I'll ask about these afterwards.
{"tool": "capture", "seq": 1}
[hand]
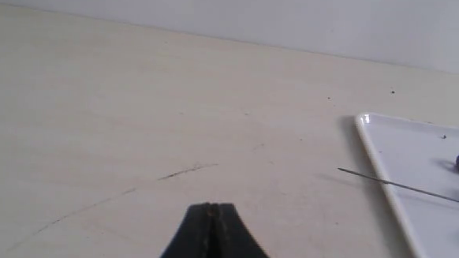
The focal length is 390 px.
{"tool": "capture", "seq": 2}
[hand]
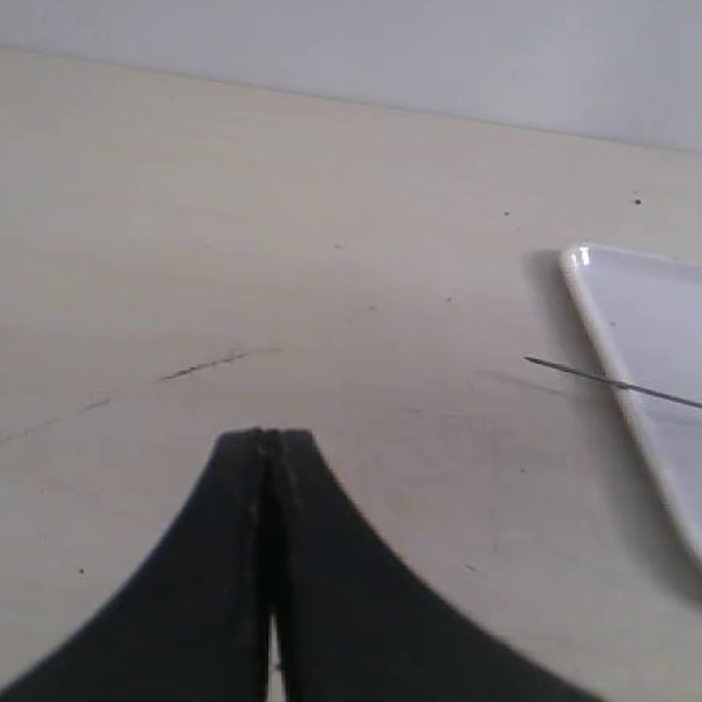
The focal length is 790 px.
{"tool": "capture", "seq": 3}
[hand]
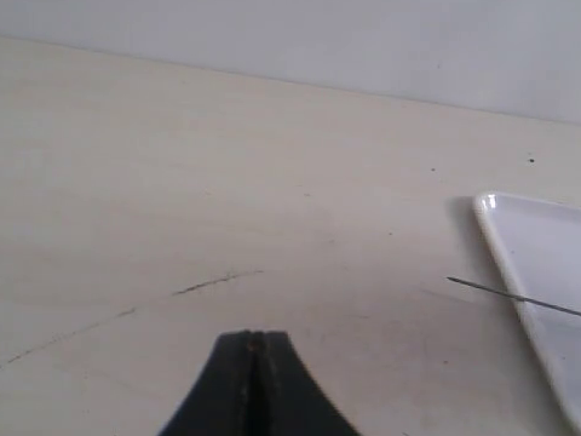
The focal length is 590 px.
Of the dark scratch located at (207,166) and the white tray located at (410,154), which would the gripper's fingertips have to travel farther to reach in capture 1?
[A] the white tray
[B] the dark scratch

A

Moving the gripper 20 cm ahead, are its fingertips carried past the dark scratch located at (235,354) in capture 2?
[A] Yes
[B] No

B

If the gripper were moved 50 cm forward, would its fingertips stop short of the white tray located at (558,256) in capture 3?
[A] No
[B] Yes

A

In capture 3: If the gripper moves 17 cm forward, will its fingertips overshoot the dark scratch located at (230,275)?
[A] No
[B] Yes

A

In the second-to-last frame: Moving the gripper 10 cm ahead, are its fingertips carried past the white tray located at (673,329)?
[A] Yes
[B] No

B

